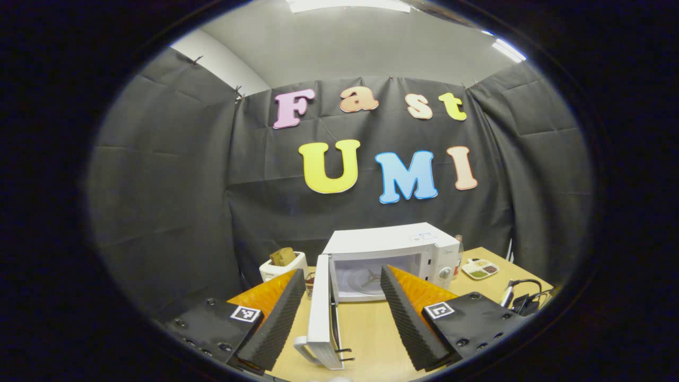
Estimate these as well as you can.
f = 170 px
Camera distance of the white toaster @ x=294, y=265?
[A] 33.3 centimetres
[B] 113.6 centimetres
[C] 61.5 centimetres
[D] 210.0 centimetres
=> [C]
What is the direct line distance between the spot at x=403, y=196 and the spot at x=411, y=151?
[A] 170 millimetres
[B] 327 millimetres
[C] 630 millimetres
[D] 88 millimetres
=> [B]
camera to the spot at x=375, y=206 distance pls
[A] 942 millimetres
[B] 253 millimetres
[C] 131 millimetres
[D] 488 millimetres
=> [A]
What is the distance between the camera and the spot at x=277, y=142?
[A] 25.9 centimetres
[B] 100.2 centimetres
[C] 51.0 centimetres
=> [B]
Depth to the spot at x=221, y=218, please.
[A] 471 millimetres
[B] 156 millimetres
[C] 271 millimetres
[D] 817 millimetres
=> [D]
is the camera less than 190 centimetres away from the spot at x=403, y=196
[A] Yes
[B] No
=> [A]
